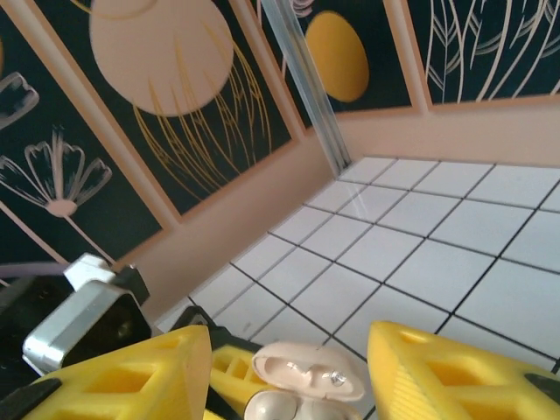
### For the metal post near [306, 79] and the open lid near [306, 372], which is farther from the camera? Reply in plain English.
That's the metal post.

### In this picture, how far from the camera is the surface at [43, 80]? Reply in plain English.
I'd say 541 millimetres.

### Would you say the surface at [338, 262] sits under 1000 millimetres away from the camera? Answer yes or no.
yes

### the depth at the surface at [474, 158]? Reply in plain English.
595 millimetres, roughly.

